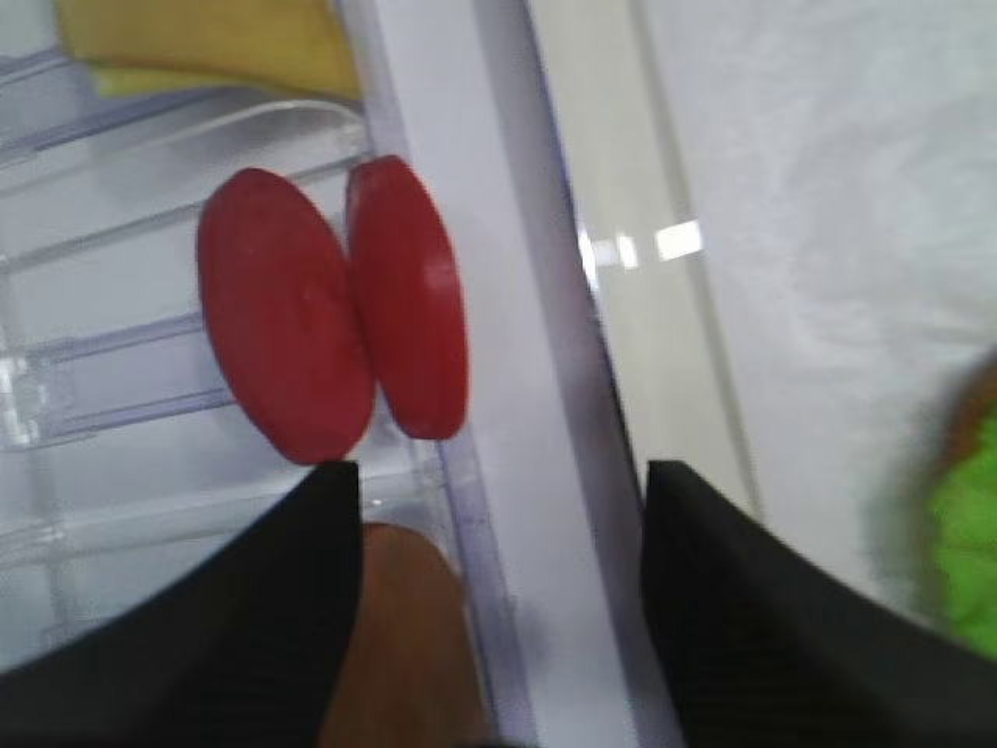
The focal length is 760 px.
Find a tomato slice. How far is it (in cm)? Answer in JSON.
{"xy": [402, 265], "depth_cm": 19.0}
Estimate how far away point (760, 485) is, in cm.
23.1
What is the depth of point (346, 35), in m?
0.248
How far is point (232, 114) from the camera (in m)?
0.277
